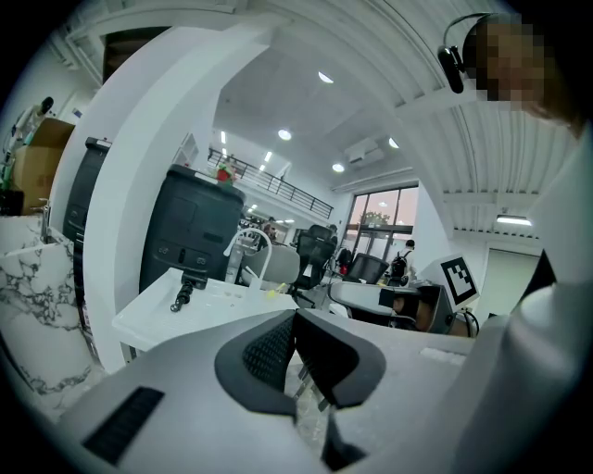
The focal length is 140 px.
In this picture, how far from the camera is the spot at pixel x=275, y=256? 101.3 cm
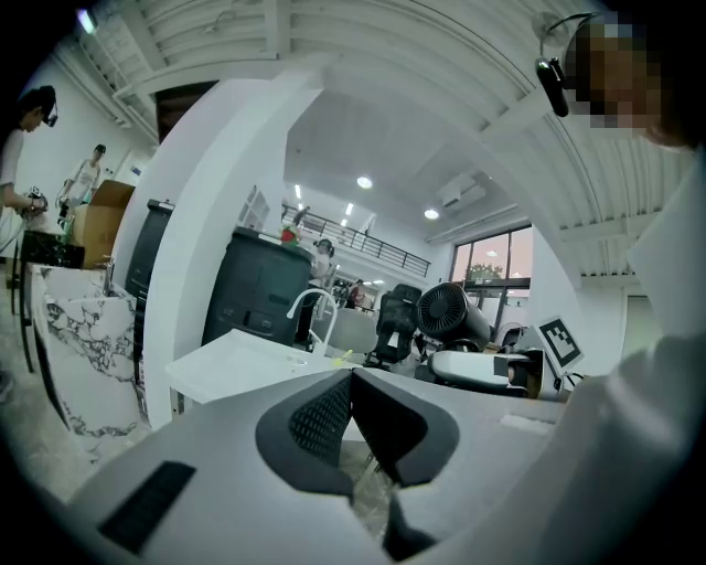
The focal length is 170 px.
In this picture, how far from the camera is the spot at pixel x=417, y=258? 696.0 cm
